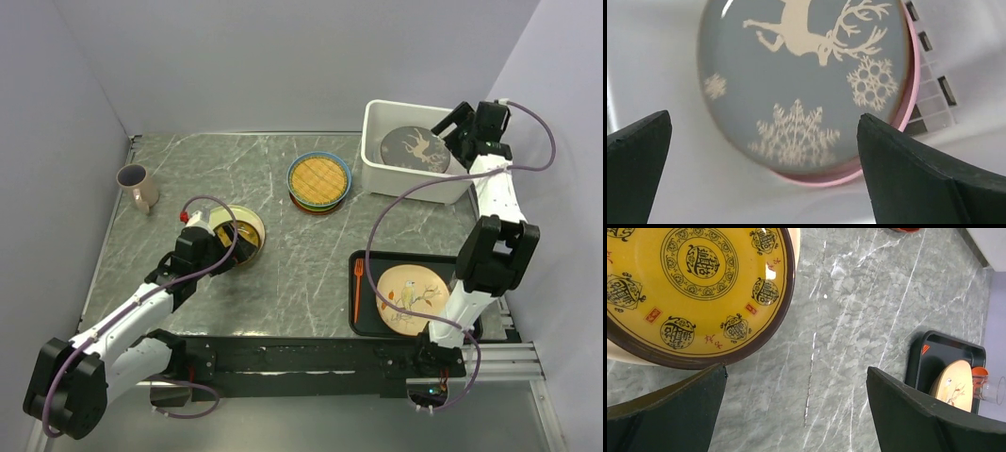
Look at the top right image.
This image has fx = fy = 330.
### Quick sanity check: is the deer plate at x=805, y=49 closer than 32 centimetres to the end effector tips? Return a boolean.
true

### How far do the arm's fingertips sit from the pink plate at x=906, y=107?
roughly 13.6 centimetres

